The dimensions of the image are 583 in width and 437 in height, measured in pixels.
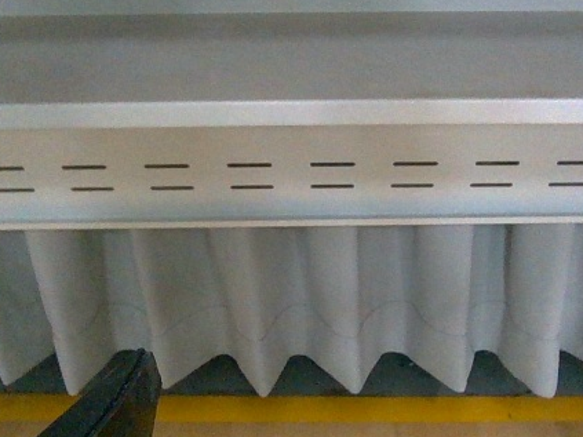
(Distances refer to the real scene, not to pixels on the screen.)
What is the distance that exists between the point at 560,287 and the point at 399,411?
30.6 cm

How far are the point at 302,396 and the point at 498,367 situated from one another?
0.286 metres

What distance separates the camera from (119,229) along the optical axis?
675mm

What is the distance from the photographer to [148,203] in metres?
0.617

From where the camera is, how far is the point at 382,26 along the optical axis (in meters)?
0.448

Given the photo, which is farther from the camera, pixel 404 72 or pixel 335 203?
pixel 335 203

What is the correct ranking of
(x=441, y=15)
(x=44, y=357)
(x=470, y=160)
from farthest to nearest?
(x=44, y=357) > (x=470, y=160) > (x=441, y=15)

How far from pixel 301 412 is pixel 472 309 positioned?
1.009 feet

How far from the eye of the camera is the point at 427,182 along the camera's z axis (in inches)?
22.87

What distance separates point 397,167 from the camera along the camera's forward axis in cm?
57.5

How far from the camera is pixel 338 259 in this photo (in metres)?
0.683

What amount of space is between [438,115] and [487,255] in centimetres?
27.9

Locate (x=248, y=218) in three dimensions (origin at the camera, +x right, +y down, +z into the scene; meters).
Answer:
(-0.049, 0.000, 0.643)

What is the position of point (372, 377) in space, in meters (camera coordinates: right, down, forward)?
(0.120, 0.234, 0.801)

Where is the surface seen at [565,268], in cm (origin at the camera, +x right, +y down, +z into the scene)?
(33.7, 6.1, 66.0)

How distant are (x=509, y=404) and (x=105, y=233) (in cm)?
62.3

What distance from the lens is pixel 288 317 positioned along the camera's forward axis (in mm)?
732

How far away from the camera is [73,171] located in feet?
1.923

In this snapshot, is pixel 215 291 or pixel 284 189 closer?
pixel 284 189

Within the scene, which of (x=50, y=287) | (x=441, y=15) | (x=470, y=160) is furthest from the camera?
(x=50, y=287)

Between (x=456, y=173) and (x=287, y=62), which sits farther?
(x=456, y=173)

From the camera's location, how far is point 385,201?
2.053 ft

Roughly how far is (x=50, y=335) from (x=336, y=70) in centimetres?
59.2
